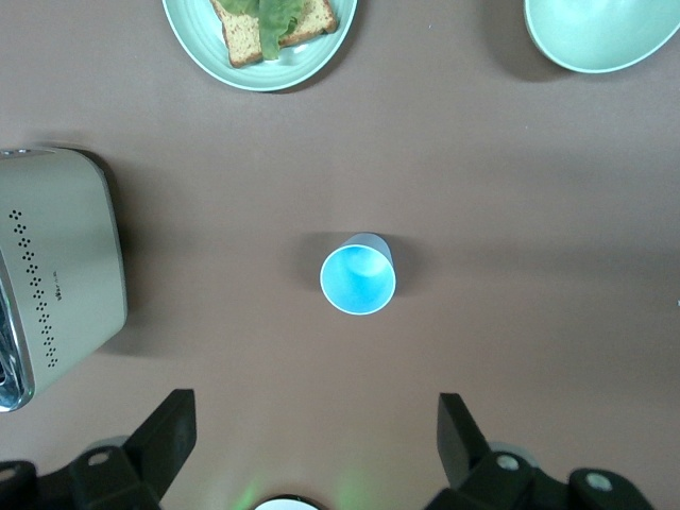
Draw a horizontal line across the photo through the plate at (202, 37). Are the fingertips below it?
yes
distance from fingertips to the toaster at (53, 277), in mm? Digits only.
385
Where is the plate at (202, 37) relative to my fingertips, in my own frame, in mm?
left by 138; up by 270; forward by 288
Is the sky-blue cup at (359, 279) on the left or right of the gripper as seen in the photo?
right
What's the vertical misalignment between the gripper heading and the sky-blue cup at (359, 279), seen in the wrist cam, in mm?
up by 8
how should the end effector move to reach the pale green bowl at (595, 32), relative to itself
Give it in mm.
right by 246; up by 255; forward by 242
